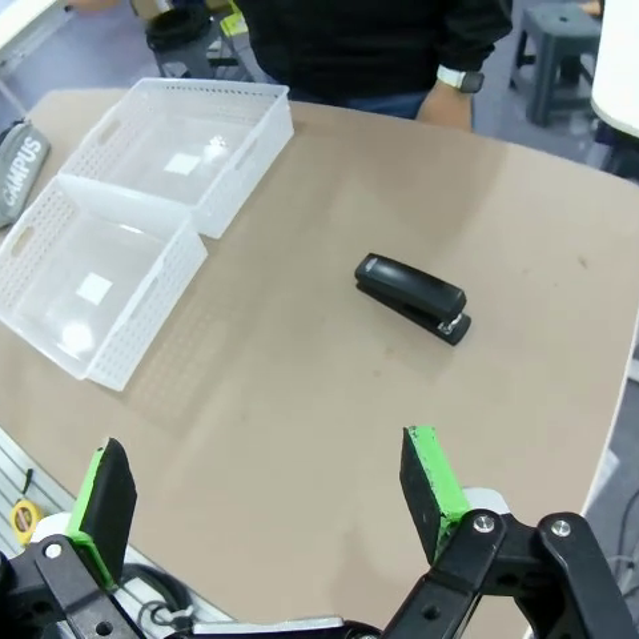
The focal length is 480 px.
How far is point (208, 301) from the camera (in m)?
0.53
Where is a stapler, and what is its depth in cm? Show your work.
Location: (413, 300)
Edges: (362, 260), (468, 324)
Span in pixels = √((468 − 362)² + (324 − 260)²) = 124 px
Physical span ≈ 11.8 cm
Depth = focal length × physical span ÷ span in pixels = 480 × 11.8 ÷ 124 = 45.7 cm
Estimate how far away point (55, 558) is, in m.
0.09
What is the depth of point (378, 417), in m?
0.43
